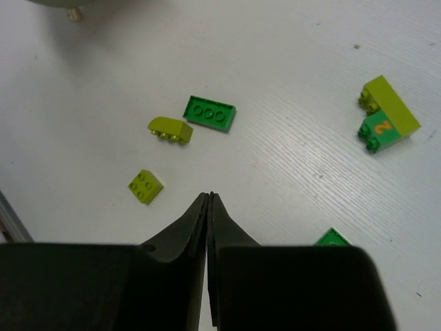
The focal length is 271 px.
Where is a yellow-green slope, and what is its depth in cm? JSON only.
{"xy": [170, 128], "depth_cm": 33.3}
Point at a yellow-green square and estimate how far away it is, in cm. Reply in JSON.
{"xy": [145, 187], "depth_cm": 33.9}
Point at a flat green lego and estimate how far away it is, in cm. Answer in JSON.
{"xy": [210, 112], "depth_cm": 34.7}
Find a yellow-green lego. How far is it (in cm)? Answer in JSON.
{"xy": [391, 103], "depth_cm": 25.8}
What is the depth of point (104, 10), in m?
0.454
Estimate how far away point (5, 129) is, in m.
0.479
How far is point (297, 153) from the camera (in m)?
0.309
